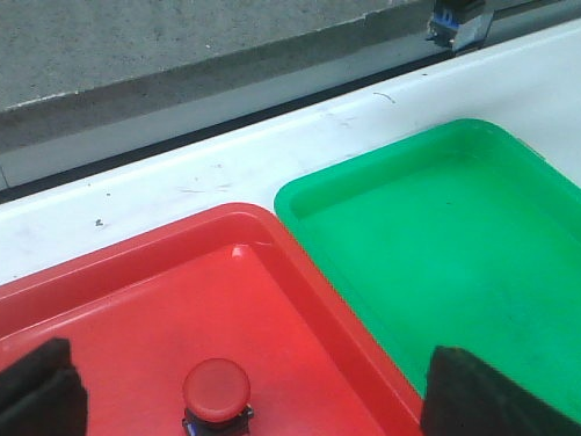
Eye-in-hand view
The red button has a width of 37 mm.
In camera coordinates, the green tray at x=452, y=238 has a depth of 501 mm.
